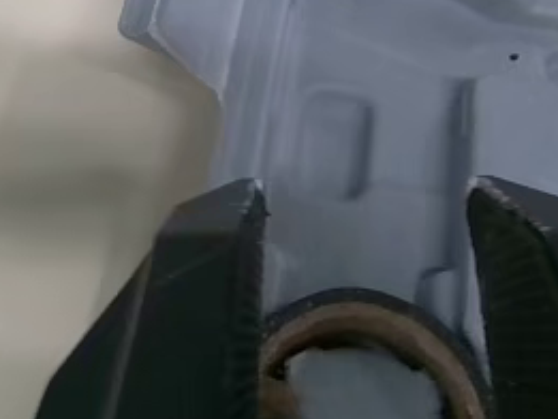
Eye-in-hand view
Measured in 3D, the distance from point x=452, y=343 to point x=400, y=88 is 2.0 in.
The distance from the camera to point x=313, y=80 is 6.2 in.
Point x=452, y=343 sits 5.2 in from the camera.
